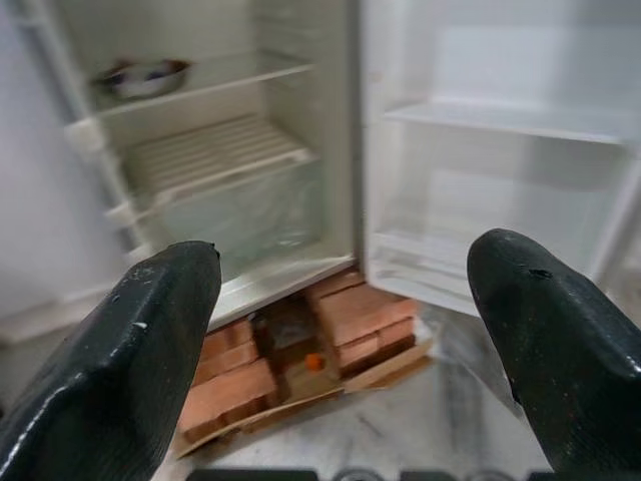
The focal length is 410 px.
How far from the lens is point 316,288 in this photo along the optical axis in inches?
36.28

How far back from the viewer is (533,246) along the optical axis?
8.7 cm

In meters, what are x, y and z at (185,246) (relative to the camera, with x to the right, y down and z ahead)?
(-0.032, 0.001, 0.093)

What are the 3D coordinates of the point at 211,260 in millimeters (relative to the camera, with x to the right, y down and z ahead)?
(-27, 5, 99)

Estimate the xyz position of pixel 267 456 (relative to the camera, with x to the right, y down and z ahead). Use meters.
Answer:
(-0.117, 0.439, 0.830)

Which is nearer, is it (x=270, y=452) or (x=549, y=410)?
(x=549, y=410)

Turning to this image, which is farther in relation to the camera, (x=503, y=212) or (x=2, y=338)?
(x=2, y=338)

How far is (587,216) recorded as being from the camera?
0.582 m

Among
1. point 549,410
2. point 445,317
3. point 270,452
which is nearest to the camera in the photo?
point 549,410

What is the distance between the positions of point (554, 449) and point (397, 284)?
725 millimetres

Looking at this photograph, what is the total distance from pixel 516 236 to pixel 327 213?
0.820m

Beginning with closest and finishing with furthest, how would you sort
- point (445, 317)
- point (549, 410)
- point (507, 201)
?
point (549, 410)
point (507, 201)
point (445, 317)

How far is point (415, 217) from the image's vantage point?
2.491ft

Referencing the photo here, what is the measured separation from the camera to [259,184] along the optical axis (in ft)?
2.649

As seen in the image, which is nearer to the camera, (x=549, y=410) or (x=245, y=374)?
(x=549, y=410)

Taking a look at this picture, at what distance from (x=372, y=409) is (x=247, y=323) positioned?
331 mm

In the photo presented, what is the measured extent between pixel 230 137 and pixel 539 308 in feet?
2.808

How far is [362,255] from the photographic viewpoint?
851mm

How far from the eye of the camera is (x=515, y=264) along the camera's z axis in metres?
0.081

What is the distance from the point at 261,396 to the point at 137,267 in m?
0.862

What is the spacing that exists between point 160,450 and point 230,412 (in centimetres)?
85.8

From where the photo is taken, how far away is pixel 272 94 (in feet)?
3.024

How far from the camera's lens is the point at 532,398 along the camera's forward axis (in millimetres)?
78
